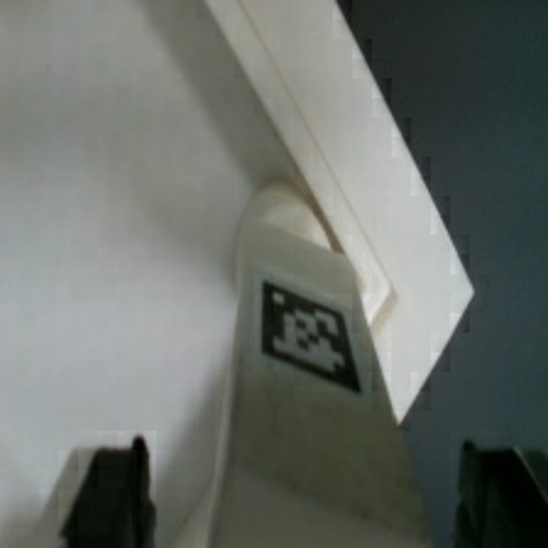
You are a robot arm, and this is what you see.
3D distance between the surface at (x=167, y=473) and the surface at (x=28, y=94) = 0.095 metres
d(the surface at (x=434, y=346), the surface at (x=426, y=25)) = 0.069 metres
depth at the surface at (x=434, y=346) = 0.140 metres
the surface at (x=167, y=473) distance to camera = 0.161 metres
